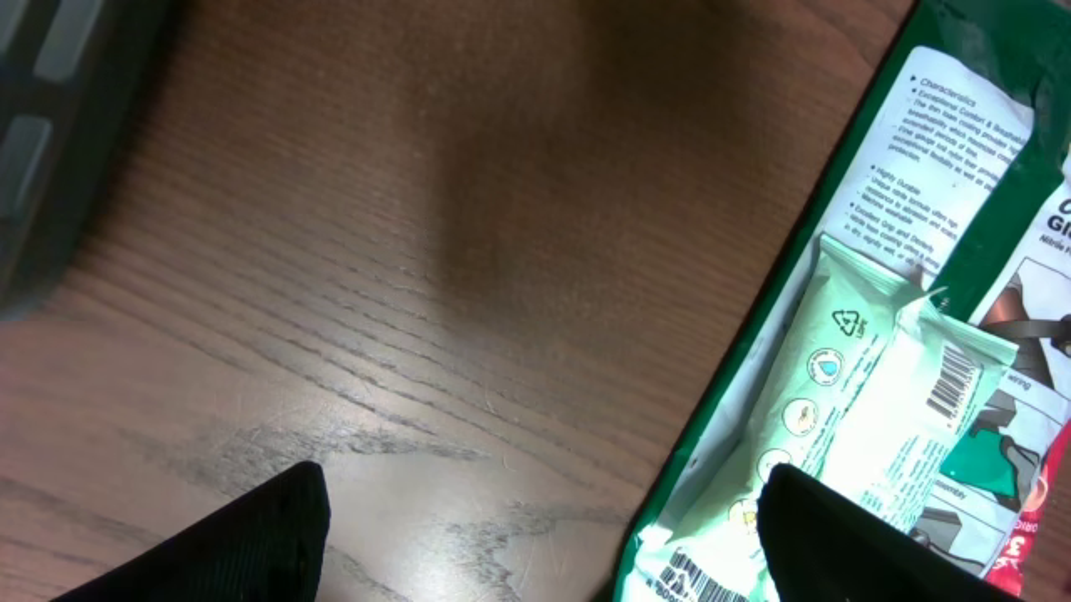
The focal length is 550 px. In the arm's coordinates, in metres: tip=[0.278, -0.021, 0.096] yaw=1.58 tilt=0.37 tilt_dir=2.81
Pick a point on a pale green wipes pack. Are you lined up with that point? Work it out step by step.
Pale green wipes pack: at (887, 373)
Where the gripper would land: (499, 362)
Error right in the image ≈ 0.129 m
Error up in the image ≈ 0.001 m
Image right, in the arm's axes = (cos(yaw), sin(yaw)) = (cos(1.58), sin(1.58)) = (-0.009, 1.000)
Image up, in the arm's axes = (-sin(yaw), cos(yaw)) = (-1.000, -0.009)
Move = error right · image right + error up · image up = 0.129 · (-0.009, 1.000) + 0.001 · (-1.000, -0.009) = (-0.002, 0.129) m
Target = tip + move = (0.278, -0.021) + (-0.002, 0.129) = (0.276, 0.108) m
Distance to move = √((-0.002)² + 0.129²) = 0.129 m
Lined up (within 0.02 m)? 0.129 ≥ 0.02, so no
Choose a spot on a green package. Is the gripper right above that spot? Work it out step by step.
Green package: at (942, 193)
Where the gripper would land: (499, 362)
Error right in the image ≈ 0.159 m
Error up in the image ≈ 0.064 m
Image right, in the arm's axes = (cos(yaw), sin(yaw)) = (cos(1.58), sin(1.58)) = (-0.009, 1.000)
Image up, in the arm's axes = (-sin(yaw), cos(yaw)) = (-1.000, -0.009)
Move = error right · image right + error up · image up = 0.159 · (-0.009, 1.000) + 0.064 · (-1.000, -0.009) = (-0.065, 0.158) m
Target = tip + move = (0.278, -0.021) + (-0.065, 0.158) = (0.213, 0.137) m
Distance to move = √((-0.065)² + 0.158²) = 0.171 m
Lined up (within 0.02 m)? 0.171 ≥ 0.02, so no
